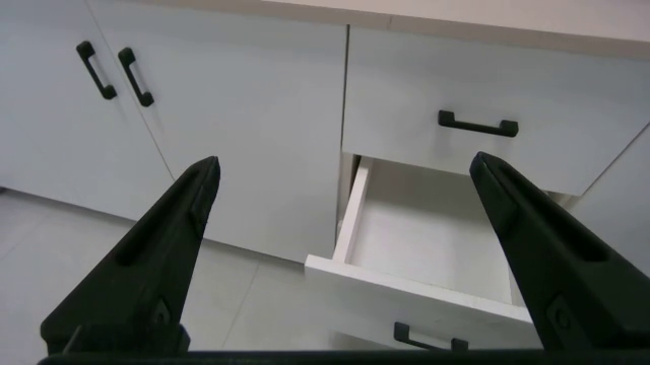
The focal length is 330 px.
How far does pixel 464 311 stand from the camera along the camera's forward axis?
1.348 feet

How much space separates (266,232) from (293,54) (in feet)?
1.55

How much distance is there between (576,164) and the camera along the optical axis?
47.5 centimetres

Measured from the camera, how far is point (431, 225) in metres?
0.68

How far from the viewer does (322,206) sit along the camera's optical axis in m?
0.68

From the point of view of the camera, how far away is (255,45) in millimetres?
463

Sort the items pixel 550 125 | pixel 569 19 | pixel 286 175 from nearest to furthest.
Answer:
1. pixel 569 19
2. pixel 550 125
3. pixel 286 175

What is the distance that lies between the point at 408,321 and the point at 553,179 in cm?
30.8

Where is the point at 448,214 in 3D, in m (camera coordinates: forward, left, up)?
(0.700, -0.266, -0.059)

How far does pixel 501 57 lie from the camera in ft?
1.29

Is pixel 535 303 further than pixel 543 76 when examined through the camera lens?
No

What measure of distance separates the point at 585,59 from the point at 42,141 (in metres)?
1.07

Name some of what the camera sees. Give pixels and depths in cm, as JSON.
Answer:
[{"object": "open drawer", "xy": [427, 233], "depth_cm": 66.9}]

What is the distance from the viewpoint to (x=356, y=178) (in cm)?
58.0

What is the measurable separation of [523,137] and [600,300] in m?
0.46

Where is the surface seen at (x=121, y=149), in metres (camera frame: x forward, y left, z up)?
(0.732, 0.445, 0.082)

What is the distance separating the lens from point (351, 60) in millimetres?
444

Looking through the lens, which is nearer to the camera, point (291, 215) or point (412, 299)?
point (412, 299)
